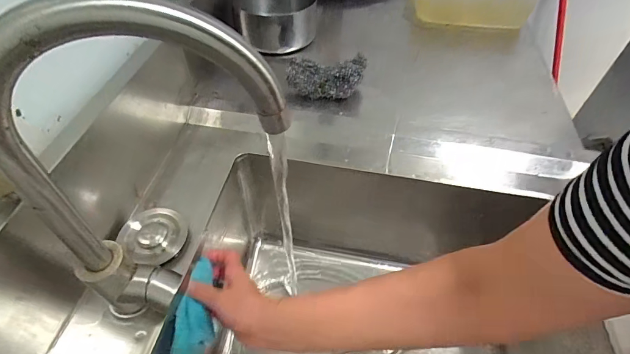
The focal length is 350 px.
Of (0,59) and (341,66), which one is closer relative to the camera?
(0,59)

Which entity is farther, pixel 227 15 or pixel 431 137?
pixel 227 15

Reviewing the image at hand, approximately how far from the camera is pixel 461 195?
0.550m

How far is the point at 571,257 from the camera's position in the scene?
26.3 centimetres

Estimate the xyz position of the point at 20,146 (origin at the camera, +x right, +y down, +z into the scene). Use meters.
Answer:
(-0.192, -0.020, 0.230)

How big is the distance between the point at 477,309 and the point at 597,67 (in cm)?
159.3

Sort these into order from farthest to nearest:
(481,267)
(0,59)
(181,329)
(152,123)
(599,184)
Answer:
1. (152,123)
2. (181,329)
3. (481,267)
4. (599,184)
5. (0,59)

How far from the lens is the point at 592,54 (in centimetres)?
136.4

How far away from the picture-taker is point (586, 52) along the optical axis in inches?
53.21

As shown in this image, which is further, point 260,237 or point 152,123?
point 260,237

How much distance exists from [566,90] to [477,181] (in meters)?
1.311

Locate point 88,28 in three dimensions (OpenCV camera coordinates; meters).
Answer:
(-0.115, -0.075, 0.179)

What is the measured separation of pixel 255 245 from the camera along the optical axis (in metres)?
0.758

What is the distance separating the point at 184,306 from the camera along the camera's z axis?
429mm

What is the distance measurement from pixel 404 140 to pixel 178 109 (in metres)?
0.383

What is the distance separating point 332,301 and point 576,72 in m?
1.600

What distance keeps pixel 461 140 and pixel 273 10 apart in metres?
0.550

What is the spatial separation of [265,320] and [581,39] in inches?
59.13

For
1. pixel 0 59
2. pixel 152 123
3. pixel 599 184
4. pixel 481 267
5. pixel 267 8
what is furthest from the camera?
pixel 267 8

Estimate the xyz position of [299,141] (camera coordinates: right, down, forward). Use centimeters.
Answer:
(-2.6, -5.9, 57.9)

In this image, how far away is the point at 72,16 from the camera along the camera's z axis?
17.3 centimetres

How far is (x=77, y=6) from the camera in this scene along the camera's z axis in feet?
0.570

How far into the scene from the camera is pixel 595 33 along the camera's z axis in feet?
4.195
